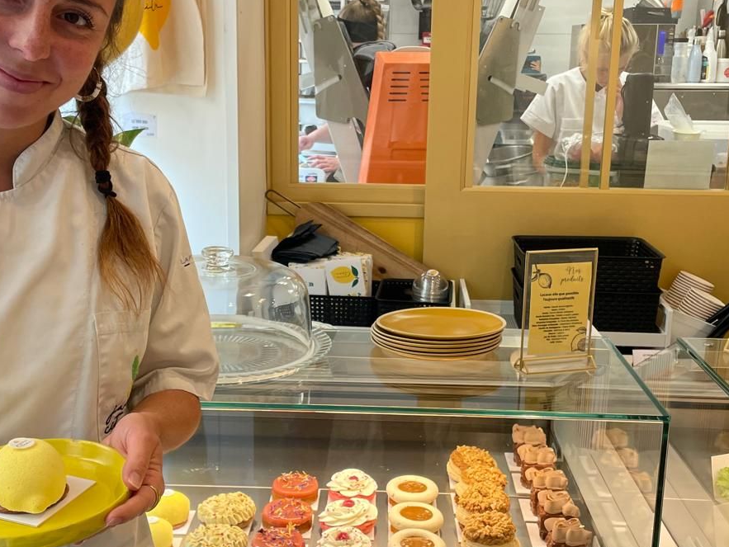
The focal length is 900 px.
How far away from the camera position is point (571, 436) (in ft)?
6.24

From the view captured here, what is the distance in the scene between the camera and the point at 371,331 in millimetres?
1945

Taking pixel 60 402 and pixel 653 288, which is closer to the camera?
pixel 60 402

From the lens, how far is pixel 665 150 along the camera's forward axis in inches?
151

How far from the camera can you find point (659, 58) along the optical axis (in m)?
3.78

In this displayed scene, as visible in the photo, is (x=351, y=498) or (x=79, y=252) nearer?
(x=79, y=252)

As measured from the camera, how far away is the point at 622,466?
5.78 ft

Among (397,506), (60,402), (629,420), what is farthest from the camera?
(397,506)

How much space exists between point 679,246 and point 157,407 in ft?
10.2

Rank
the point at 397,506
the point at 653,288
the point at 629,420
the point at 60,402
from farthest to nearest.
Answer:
1. the point at 653,288
2. the point at 397,506
3. the point at 629,420
4. the point at 60,402

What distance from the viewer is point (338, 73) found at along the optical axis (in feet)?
12.8

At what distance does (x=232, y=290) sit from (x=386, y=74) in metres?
1.86

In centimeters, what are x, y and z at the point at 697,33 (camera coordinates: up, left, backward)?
(98, -136, -378)

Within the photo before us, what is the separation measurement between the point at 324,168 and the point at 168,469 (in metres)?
2.22

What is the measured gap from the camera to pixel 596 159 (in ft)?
12.6

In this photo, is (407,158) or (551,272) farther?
(407,158)

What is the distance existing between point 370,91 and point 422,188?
475 millimetres

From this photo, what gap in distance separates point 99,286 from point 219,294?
1.20 m

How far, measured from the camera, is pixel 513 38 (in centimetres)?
378

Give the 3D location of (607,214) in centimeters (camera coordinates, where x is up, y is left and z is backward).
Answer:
(25, -101, -381)

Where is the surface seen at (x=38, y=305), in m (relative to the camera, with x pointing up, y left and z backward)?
(-0.04, 0.39, -1.06)

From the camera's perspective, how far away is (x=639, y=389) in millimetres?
1643

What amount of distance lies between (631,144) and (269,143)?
153 centimetres
